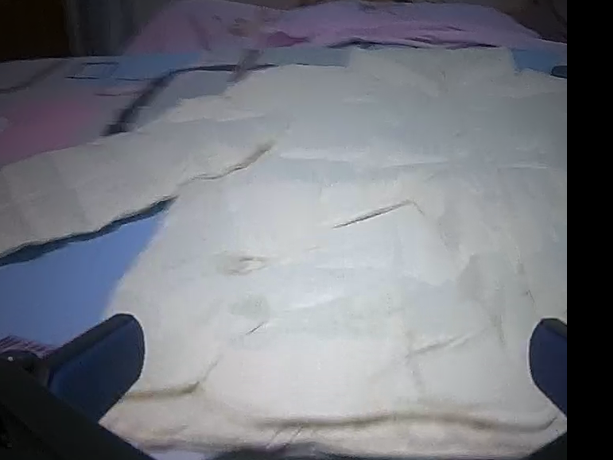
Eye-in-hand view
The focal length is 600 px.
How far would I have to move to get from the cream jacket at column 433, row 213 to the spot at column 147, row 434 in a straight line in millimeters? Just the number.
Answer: 269
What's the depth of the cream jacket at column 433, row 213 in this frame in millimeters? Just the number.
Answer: 451
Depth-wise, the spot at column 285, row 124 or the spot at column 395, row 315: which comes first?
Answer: spot at column 395, row 315
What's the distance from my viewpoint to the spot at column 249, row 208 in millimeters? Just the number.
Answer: 488
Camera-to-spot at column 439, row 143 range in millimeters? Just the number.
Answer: 562
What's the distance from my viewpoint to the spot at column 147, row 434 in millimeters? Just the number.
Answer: 320
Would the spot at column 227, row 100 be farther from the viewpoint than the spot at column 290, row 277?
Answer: yes
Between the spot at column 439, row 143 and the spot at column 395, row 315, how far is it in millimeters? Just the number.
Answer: 258
